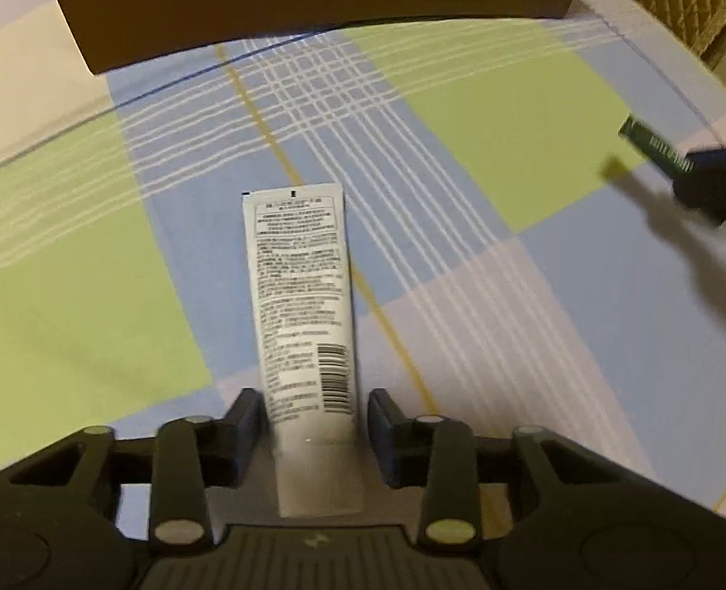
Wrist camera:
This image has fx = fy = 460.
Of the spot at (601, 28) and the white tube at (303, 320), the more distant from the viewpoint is the spot at (601, 28).
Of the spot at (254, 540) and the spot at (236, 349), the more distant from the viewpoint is the spot at (236, 349).
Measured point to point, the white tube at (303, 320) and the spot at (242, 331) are 2.4 cm apart.
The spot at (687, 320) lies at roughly 18.4 cm from the camera.
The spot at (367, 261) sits 18.3 cm from the camera.
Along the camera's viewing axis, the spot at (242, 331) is 16.6 cm out.
